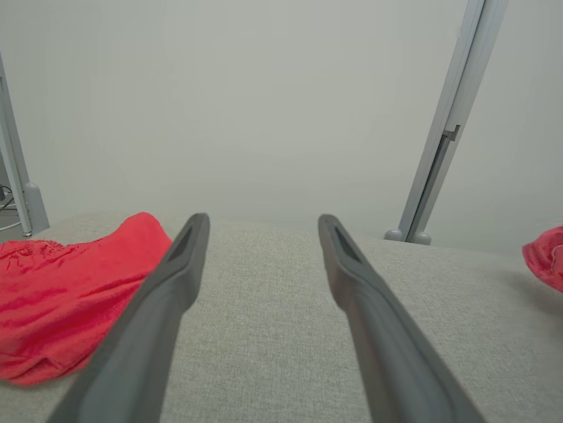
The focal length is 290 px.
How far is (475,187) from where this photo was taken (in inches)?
25.97

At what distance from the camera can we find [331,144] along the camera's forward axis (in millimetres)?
639

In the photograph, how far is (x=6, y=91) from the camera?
62.8cm

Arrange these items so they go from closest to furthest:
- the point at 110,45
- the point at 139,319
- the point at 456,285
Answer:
the point at 139,319, the point at 456,285, the point at 110,45

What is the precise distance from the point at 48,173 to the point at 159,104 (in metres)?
0.38

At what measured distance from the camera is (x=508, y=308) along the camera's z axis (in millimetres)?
306

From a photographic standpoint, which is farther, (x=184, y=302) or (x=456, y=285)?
(x=456, y=285)

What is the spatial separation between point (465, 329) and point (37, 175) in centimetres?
95.9

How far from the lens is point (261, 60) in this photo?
1.880 feet

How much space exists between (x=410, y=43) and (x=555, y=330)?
0.51 m

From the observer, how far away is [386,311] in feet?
0.23

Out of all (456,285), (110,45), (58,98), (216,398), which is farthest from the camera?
(58,98)

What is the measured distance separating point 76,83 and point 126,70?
0.429 feet

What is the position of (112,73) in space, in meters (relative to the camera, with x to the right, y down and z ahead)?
(-0.369, -0.302, 0.598)

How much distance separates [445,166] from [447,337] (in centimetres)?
49.2

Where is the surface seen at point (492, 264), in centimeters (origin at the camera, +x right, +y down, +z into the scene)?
(28.8, 7.2, 39.5)

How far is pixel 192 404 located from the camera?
19.0 cm

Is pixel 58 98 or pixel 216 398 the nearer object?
pixel 216 398

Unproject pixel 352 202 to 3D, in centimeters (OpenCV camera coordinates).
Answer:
(17.1, -2.1, 69.6)

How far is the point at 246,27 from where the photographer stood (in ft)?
1.80

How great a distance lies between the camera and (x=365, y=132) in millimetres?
623

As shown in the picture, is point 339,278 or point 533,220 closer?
point 339,278

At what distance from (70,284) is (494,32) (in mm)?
754
